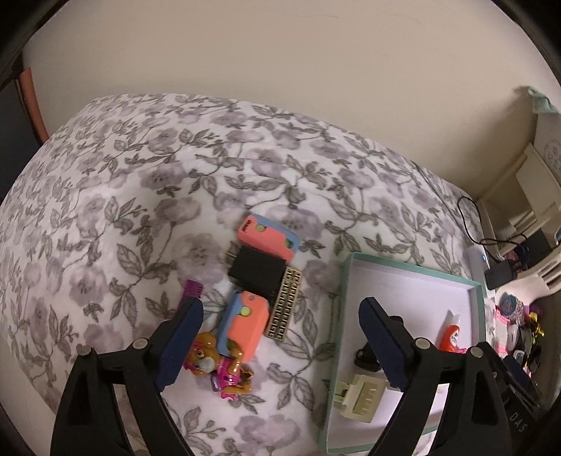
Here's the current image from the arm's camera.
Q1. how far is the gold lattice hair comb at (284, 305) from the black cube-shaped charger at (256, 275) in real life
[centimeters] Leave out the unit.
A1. 4.3

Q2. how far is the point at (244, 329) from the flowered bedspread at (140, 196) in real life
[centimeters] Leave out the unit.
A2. 23.7

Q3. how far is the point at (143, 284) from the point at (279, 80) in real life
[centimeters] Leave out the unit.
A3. 46.8

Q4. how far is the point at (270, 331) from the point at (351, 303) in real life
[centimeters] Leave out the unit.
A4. 10.4

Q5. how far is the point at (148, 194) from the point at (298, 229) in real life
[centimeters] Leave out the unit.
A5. 22.4

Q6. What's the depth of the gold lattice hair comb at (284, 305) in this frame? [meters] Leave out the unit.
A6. 0.218

